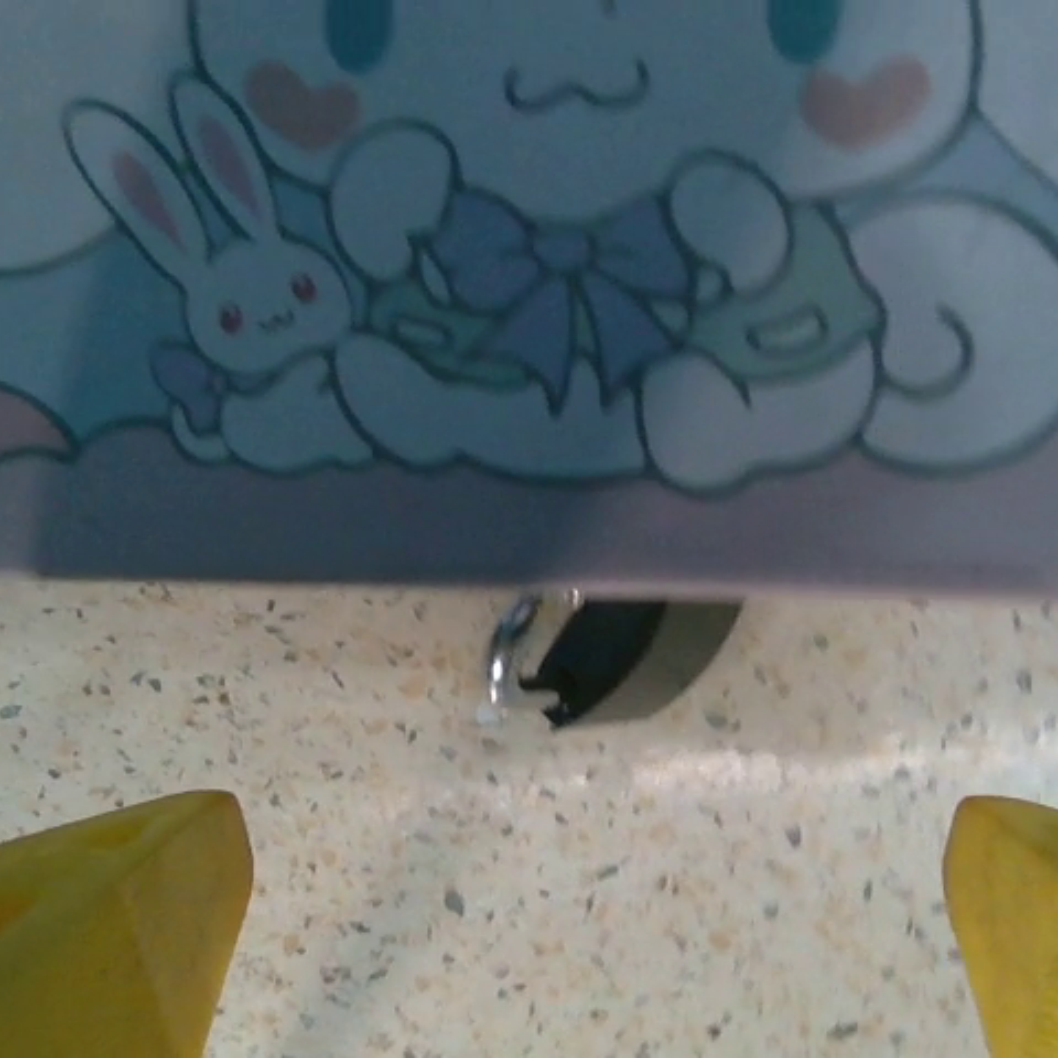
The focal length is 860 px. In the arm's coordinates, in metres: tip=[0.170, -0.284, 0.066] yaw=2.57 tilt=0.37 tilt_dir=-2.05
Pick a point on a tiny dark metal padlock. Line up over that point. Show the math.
Tiny dark metal padlock: pixel (602, 655)
Going straight down, the gripper lands at: (602, 736)
Offset right in the picture ≈ 0.000 m
Offset up in the picture ≈ 0.013 m
Picture right, in the arm's axes = (cos(yaw), sin(yaw)) = (cos(2.57), sin(2.57)) = (-0.841, 0.541)
Picture up, in the arm's axes = (-sin(yaw), cos(yaw)) = (-0.541, -0.841)
Move = offset right * picture right + offset up * picture up = 0.000 * (-0.841, 0.541) + 0.013 * (-0.541, -0.841) = (-0.007, -0.011) m
Goal = tip + move = (0.170, -0.284) + (-0.007, -0.011) = (0.163, -0.295) m
Length of the move = sqrt((-0.007)^2 + (-0.011)^2) = 0.013 m
Lined up already (within 0.02 m)? 0.013 < 0.02, so yes
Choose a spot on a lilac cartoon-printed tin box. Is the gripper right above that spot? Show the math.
Lilac cartoon-printed tin box: pixel (583, 265)
Going straight down, the gripper lands at: (602, 736)
Offset right in the picture ≈ -0.001 m
Offset up in the picture ≈ 0.057 m
Picture right, in the arm's axes = (cos(yaw), sin(yaw)) = (cos(2.57), sin(2.57)) = (-0.841, 0.541)
Picture up, in the arm's axes = (-sin(yaw), cos(yaw)) = (-0.541, -0.841)
Move = offset right * picture right + offset up * picture up = -0.001 * (-0.841, 0.541) + 0.057 * (-0.541, -0.841) = (-0.030, -0.048) m
Goal = tip + move = (0.170, -0.284) + (-0.030, -0.048) = (0.140, -0.332) m
Length of the move = sqrt((-0.030)^2 + (-0.048)^2) = 0.057 m
Lined up (within 0.02 m)? 0.057 >= 0.02, so no
